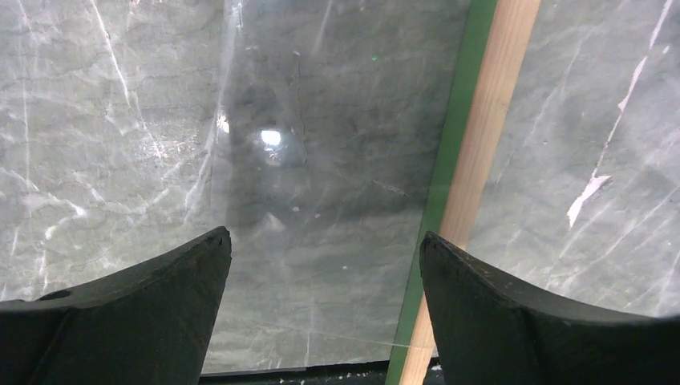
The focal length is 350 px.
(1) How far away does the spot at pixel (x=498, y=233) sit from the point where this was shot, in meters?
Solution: 0.185 m
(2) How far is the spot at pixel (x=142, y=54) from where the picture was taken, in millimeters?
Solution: 124 mm
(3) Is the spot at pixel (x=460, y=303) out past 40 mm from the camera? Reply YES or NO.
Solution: YES
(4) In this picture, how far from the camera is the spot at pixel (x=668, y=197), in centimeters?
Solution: 18.7 cm
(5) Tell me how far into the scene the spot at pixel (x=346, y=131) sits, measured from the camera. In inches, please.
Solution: 5.8 in
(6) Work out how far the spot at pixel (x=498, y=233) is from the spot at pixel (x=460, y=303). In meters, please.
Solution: 0.100 m
